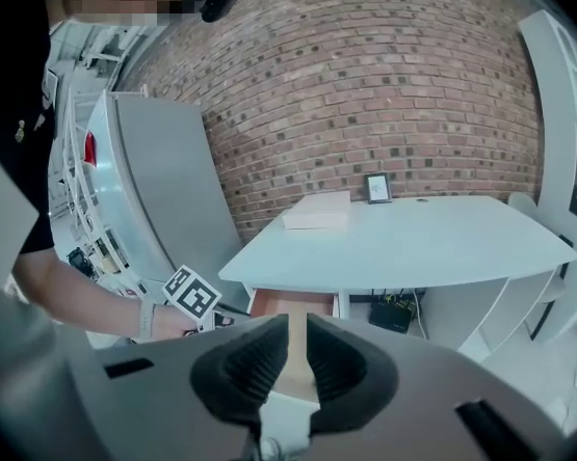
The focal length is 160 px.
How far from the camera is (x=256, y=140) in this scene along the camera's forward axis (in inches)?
31.37

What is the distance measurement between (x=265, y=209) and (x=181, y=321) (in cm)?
81.1

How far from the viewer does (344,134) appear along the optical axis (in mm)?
661

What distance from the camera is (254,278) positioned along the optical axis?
0.389 meters

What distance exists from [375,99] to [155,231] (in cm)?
110.6

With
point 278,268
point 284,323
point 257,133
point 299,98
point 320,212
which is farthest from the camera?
point 257,133

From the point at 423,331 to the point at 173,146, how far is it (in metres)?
1.694

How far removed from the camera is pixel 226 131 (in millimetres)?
817

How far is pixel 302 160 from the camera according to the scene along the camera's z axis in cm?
77.9

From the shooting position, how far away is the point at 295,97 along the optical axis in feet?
2.107

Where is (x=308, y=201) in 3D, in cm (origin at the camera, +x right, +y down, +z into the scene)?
(9.0, -13.2, 71.4)

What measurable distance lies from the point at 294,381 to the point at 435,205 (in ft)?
2.839

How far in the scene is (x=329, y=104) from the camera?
0.618 metres

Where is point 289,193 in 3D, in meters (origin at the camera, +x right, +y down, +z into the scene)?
(0.005, -0.209, 0.878)

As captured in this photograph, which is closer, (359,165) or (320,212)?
(320,212)

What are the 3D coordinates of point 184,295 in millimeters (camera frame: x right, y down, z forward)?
(-171, 104, 220)

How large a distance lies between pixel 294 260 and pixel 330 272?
0.112 meters

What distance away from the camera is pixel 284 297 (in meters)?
0.556

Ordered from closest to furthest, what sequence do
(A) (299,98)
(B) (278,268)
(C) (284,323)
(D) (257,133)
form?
(C) (284,323), (B) (278,268), (A) (299,98), (D) (257,133)

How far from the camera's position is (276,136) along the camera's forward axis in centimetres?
75.9

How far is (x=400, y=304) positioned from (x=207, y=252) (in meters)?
1.261

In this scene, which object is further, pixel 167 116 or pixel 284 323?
pixel 167 116
